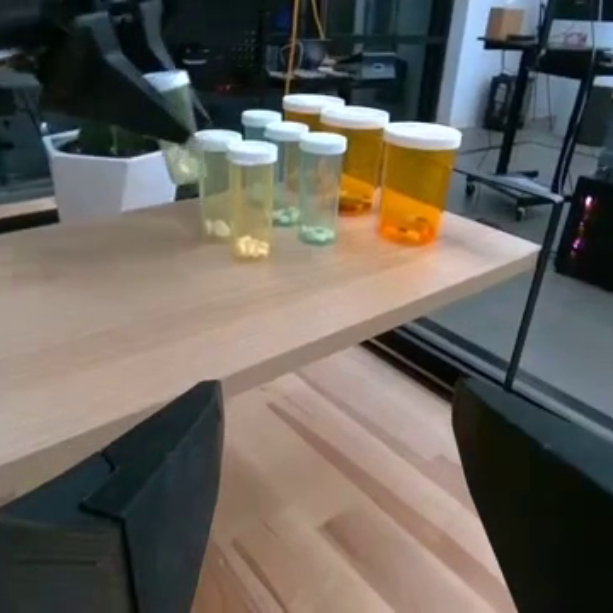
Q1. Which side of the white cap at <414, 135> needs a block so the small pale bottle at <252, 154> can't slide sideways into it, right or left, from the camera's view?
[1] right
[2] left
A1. [2] left

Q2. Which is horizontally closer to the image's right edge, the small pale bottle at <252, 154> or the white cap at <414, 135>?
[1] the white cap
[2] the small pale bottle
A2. [1] the white cap

